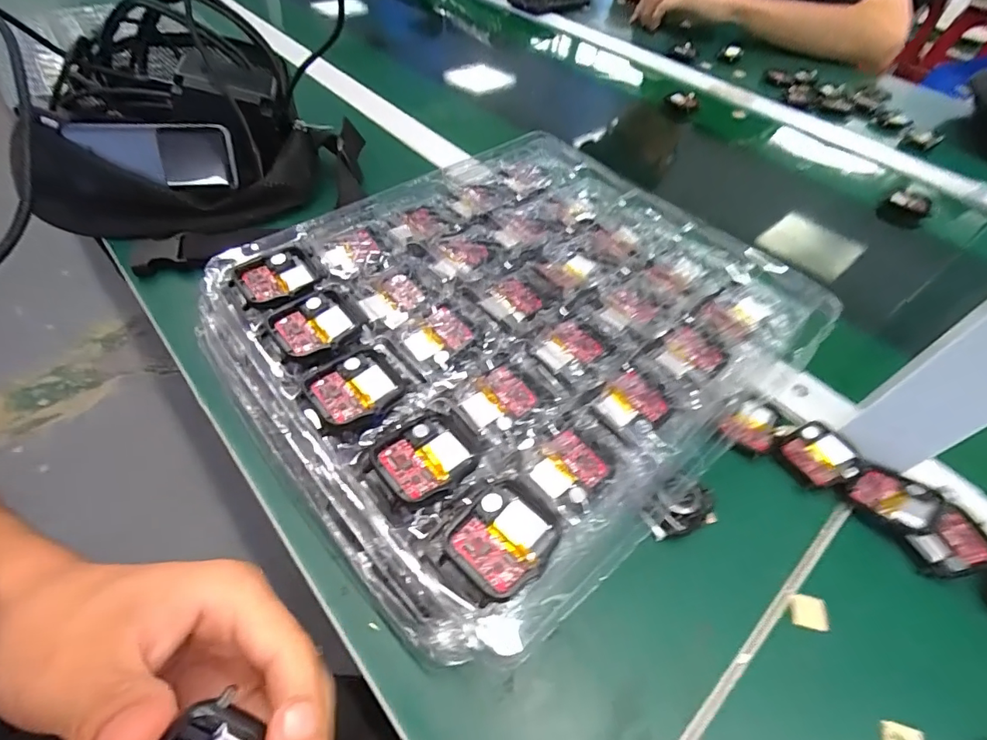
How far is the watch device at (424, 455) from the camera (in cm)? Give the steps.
Endpoints: (384, 482), (466, 432)
Real size ≈ 4.4 cm
Size in pixels = sqrt((466 - 384)^2 + (482 - 432)^2) = 96 px
Focal length ≈ 460 px
Distance from the camera = focal length * real size / size in pixels = 460 * 4.4 / 96 = 21.1 cm
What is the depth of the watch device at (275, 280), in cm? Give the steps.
Endpoints: (240, 292), (308, 263)
Real size ≈ 4.3 cm
Size in pixels = sqrt((308 - 240)^2 + (292 - 263)^2) = 74 px
Distance from the camera = focal length * real size / size in pixels = 460 * 4.3 / 74 = 26.7 cm
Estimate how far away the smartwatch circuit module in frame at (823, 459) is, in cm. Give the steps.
Endpoints: (792, 431), (844, 481)
Real size ≈ 4.6 cm
Size in pixels = sqrt((844 - 792)^2 + (481 - 431)^2) = 72 px
Distance from the camera = focal length * real size / size in pixels = 460 * 4.6 / 72 = 29.4 cm
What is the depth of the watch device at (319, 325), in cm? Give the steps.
Endpoints: (279, 346), (344, 306)
Real size ≈ 4.1 cm
Size in pixels = sqrt((344 - 279)^2 + (346 - 306)^2) = 76 px
Distance from the camera = focal length * real size / size in pixels = 460 * 4.1 / 76 = 24.8 cm
